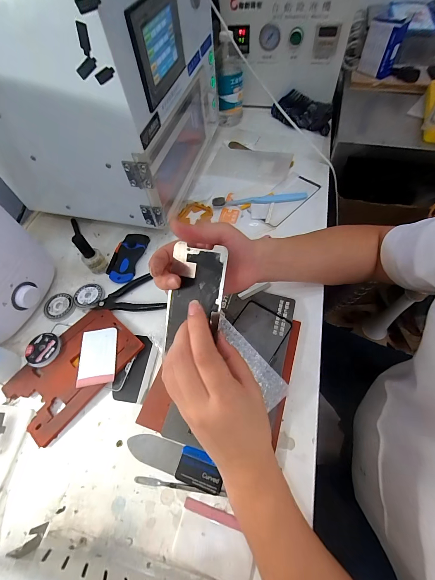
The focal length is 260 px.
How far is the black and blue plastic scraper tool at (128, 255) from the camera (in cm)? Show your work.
Edges: (137, 233), (115, 283)
Actual span parallel to the image plane ≈ 9.7 cm
Span in pixels = √((137 − 115)² + (283 − 233)²) = 55 px
Depth = focal length × actual span ÷ span in pixels = 260 × 9.7 ÷ 55 = 45.9 cm
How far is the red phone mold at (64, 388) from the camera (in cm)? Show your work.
Edges: (27, 430), (128, 329)
Actual span parallel to the image plane ≈ 20.3 cm
Span in pixels = √((128 − 27)² + (430 − 329)²) = 143 px
Depth = focal length × actual span ÷ span in pixels = 260 × 20.3 ÷ 143 = 36.9 cm
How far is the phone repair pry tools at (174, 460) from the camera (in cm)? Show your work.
Edges: (127, 439), (222, 480)
Actual span parallel to the image plane ≈ 12.0 cm
Span in pixels = √((222 − 127)² + (480 − 439)²) = 103 px
Depth = focal length × actual span ÷ span in pixels = 260 × 12.0 ÷ 103 = 30.3 cm
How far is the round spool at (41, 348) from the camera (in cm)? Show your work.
Edges: (25, 349), (60, 349)
Actual span parallel to the image plane ≈ 5.1 cm
Span in pixels = 60 − 25 = 35 px
Depth = focal length × actual span ÷ span in pixels = 260 × 5.1 ÷ 35 = 37.9 cm
